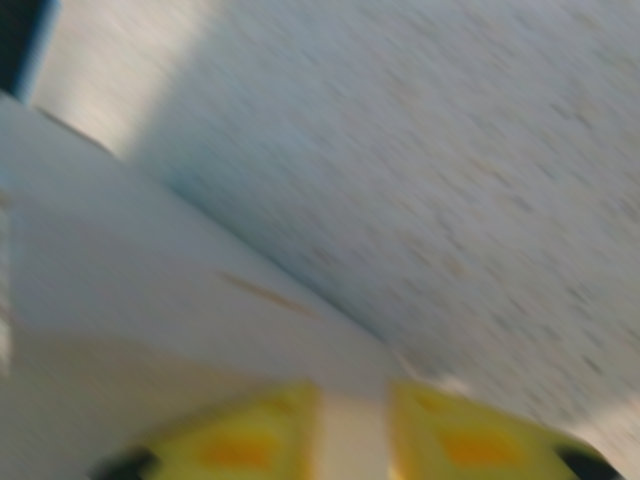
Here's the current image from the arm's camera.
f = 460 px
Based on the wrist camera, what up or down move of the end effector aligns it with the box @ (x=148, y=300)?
up 2.8 centimetres

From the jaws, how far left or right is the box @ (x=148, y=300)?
left 3.5 centimetres

